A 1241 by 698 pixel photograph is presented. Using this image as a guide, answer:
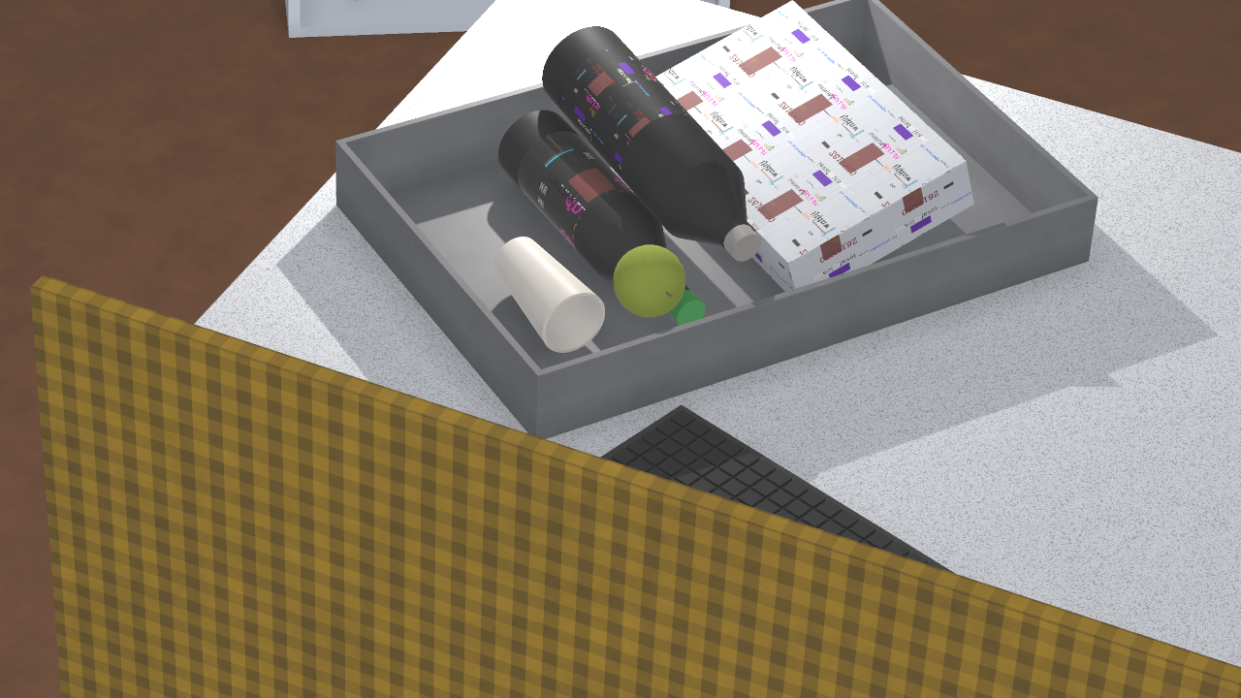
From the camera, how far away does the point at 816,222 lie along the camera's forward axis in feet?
10.942

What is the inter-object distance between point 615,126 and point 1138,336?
524mm

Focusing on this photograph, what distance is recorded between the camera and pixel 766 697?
290.0 cm

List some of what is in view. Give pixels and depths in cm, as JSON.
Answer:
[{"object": "cup", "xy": [550, 295], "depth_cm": 324.7}]

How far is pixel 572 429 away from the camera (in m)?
3.194

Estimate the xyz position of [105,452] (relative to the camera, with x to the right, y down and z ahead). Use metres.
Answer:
(-0.441, 0.088, 3.077)

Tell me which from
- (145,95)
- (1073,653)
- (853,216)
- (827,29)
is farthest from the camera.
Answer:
(145,95)

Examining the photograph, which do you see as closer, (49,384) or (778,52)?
(49,384)

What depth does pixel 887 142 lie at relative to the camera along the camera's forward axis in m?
3.389

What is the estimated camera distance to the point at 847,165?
133.03 inches

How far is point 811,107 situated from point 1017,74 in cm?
178.5

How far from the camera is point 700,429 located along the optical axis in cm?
317.5

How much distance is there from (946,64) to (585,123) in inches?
15.51

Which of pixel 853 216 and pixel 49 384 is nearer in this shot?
pixel 49 384

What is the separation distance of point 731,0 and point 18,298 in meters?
1.223

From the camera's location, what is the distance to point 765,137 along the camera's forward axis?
3429 mm

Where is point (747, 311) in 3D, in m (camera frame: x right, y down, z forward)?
(0.114, -0.033, 3.223)

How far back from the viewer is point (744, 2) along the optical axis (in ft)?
17.390
